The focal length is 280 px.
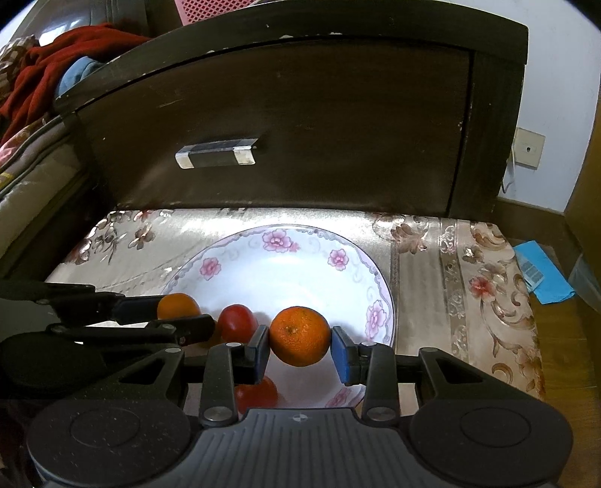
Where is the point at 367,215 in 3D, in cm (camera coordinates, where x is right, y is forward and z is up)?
(6.2, 25.9, 4.7)

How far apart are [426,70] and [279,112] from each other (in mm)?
125

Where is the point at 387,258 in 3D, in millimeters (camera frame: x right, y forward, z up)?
(74, 235, 5)

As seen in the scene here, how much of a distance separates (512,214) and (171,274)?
0.752 m

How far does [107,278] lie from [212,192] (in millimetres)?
166

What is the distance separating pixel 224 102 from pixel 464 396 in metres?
0.262

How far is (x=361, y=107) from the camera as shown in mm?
191

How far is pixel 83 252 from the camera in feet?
1.028

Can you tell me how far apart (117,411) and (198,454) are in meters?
0.024

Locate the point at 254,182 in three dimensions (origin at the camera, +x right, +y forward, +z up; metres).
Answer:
(-0.048, 0.271, 0.083)

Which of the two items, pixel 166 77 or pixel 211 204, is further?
pixel 211 204

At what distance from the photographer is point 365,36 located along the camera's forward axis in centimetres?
14.6

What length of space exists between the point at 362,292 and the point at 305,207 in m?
0.122

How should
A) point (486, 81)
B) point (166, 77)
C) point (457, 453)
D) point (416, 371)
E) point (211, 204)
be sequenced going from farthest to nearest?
point (211, 204), point (166, 77), point (486, 81), point (416, 371), point (457, 453)

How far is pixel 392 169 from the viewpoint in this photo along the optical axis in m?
0.223

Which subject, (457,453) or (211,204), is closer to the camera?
(457,453)

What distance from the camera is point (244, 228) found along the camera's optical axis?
0.919 feet

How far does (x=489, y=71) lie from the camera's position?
13.2 cm

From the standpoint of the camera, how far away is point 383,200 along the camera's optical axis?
24.9cm

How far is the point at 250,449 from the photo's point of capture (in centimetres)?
4.5

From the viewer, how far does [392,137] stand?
7.98 inches

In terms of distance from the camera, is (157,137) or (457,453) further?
(157,137)

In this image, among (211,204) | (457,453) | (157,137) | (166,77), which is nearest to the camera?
(457,453)
